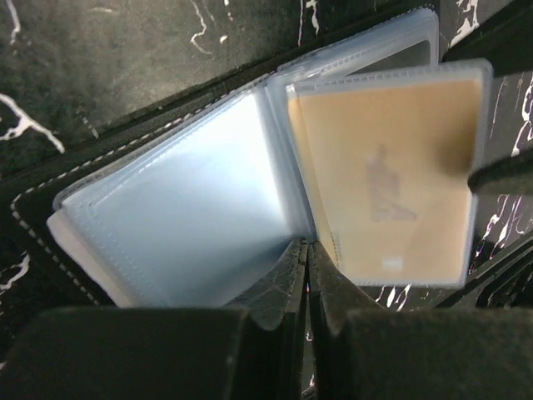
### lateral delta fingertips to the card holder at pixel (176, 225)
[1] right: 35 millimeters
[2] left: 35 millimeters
2

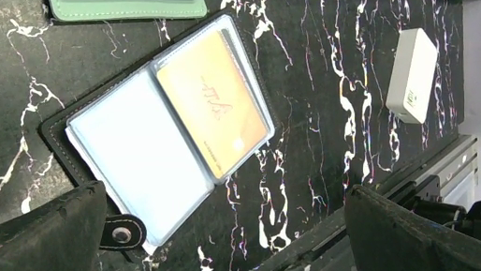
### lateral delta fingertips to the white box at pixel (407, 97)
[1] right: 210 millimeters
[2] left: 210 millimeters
1

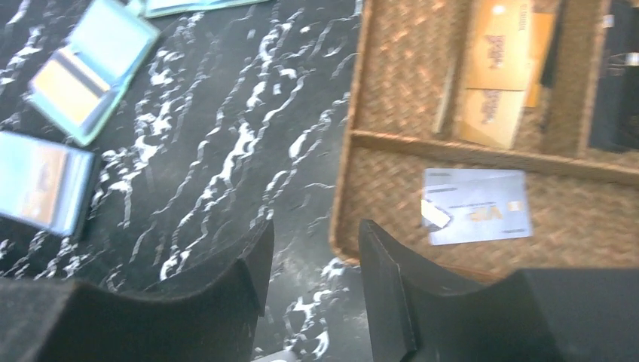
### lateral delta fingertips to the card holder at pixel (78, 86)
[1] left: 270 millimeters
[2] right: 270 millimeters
1

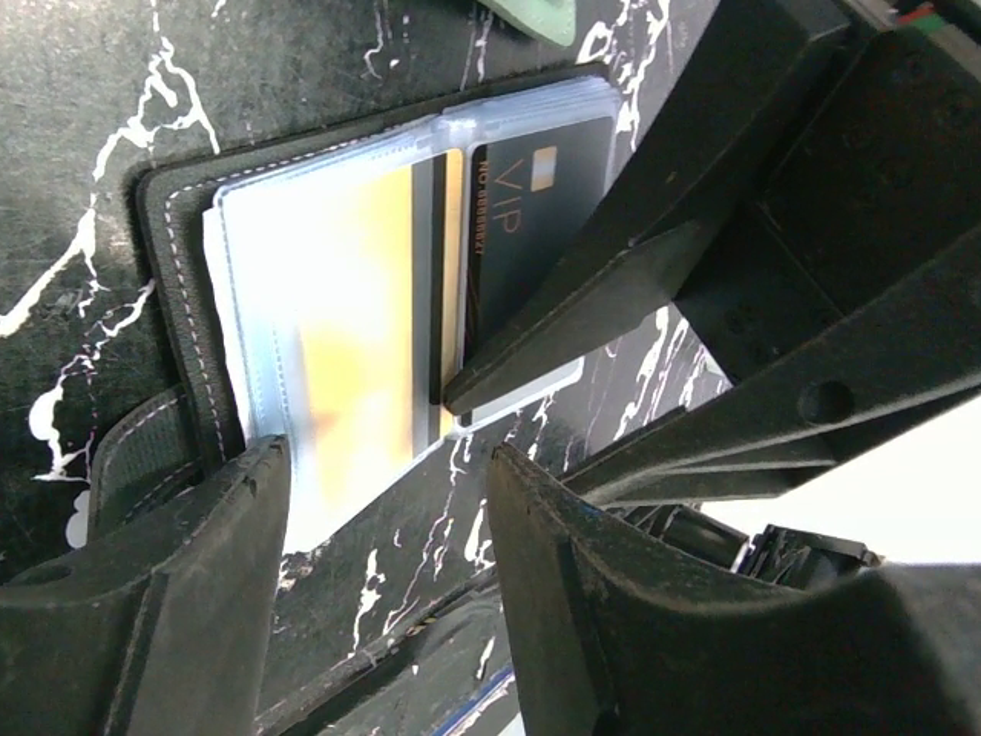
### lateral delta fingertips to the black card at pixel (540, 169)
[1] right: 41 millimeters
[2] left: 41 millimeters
1

